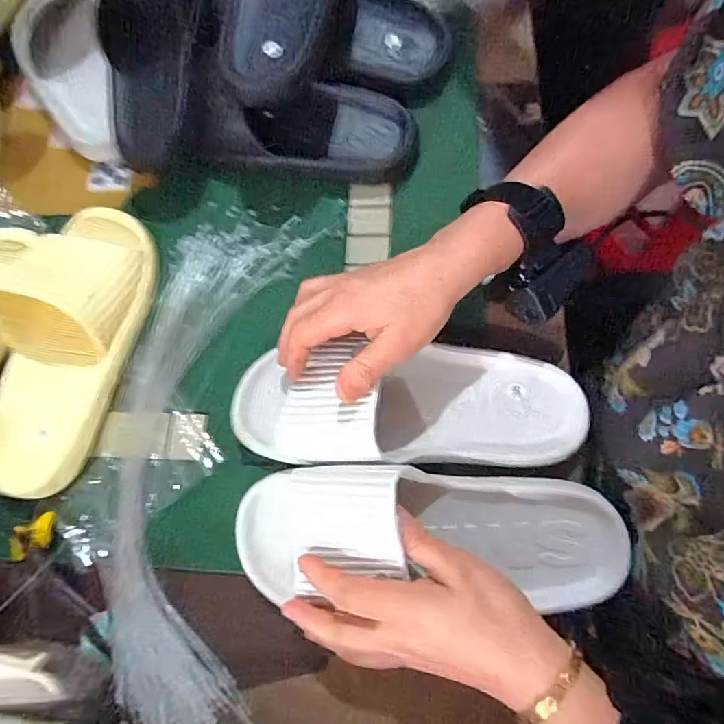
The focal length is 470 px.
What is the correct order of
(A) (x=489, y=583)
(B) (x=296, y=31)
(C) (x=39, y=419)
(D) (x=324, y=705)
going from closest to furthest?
(A) (x=489, y=583) → (D) (x=324, y=705) → (C) (x=39, y=419) → (B) (x=296, y=31)

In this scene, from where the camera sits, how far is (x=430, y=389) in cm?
36.6

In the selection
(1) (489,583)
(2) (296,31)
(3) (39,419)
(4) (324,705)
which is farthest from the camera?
(2) (296,31)

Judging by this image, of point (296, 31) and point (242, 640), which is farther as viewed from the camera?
point (296, 31)

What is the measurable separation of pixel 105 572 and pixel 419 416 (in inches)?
10.72

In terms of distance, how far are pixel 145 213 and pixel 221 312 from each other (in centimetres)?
14.4

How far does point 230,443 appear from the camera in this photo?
385 millimetres

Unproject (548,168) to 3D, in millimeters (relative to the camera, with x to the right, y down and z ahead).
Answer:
(134, -139, 335)

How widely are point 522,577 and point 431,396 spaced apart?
0.140 metres

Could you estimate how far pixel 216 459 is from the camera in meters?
0.380

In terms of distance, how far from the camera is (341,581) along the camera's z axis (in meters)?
0.289

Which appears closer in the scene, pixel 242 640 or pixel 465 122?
pixel 242 640

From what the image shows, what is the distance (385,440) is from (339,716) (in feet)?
0.630

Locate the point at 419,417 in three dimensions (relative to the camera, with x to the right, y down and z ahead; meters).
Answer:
(0.045, 0.042, 0.358)

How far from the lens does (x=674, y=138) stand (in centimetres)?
30.2

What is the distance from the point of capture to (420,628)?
25.9cm

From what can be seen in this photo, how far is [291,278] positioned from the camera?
429mm

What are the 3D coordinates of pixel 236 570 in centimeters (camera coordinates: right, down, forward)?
(-9.5, 15.9, 35.5)

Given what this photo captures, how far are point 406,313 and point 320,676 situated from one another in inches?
10.35

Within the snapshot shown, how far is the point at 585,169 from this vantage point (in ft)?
1.071

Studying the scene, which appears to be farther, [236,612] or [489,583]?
[236,612]

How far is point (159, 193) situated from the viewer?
0.473 metres

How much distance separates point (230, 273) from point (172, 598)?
271 mm
